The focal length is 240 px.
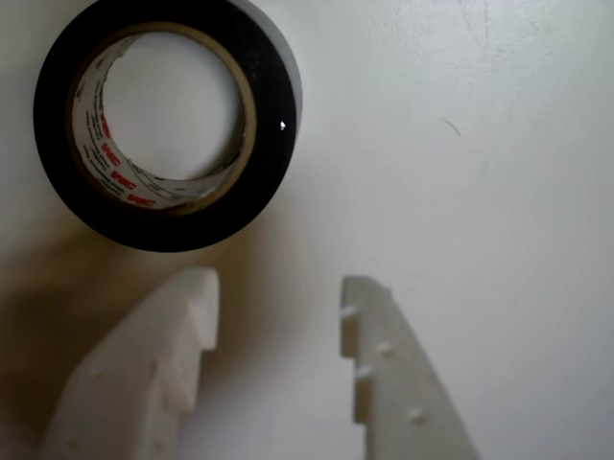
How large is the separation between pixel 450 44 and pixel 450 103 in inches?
1.25

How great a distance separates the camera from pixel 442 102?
0.460ft

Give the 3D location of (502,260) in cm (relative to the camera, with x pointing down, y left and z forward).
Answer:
(2.1, -13.7, 15.9)

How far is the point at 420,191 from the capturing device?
15.1 cm

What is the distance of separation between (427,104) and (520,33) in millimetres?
66

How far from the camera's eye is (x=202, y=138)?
0.145 metres

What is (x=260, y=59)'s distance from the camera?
117 mm

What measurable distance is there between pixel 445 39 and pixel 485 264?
0.142 m

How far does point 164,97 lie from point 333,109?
10.1 centimetres

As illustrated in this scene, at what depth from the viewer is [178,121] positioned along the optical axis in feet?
0.469

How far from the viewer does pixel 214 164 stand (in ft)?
0.486

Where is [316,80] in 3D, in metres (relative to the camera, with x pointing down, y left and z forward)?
(-0.088, -0.009, 0.138)

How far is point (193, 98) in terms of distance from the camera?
0.140m

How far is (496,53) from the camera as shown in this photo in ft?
0.442
